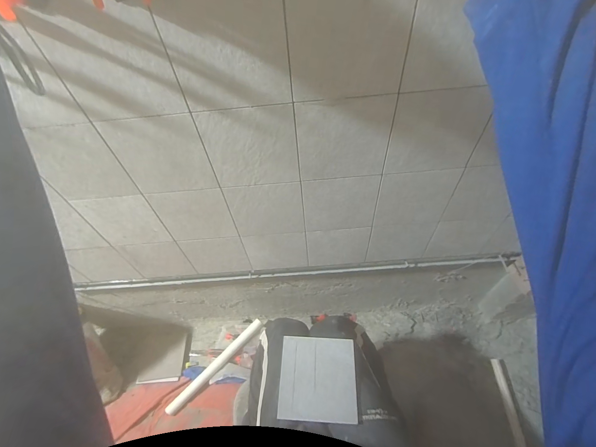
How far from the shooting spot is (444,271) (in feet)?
2.683

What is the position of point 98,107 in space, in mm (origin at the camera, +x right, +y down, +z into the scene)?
(-281, -164, 388)

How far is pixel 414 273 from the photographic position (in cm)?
82.1

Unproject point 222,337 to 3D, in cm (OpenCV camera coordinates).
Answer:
(-27.6, 41.5, 100.7)

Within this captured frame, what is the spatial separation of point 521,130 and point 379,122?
0.226 m

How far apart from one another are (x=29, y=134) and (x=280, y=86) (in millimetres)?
382

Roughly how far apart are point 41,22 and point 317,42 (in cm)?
31.6

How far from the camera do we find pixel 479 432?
29.34 inches

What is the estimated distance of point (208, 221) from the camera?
0.582 metres

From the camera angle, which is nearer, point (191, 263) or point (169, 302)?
point (191, 263)

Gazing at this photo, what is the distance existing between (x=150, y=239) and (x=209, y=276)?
0.684ft

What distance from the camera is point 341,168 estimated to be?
0.488 metres

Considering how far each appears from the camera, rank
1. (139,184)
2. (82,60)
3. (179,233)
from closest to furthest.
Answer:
(82,60) < (139,184) < (179,233)

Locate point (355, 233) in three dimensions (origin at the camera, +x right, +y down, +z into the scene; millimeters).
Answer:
(131, 24, 633)

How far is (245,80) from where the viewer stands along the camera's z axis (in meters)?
0.370

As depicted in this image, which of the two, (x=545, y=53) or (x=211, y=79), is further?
(x=211, y=79)

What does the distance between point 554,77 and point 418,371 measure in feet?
3.013

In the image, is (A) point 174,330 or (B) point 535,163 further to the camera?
(A) point 174,330

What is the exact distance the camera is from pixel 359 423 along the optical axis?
1.644ft

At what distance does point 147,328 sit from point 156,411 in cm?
30.7

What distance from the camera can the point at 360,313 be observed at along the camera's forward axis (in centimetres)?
101.4

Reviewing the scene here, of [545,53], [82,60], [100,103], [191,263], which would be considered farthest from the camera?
[191,263]

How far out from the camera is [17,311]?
0.179 m
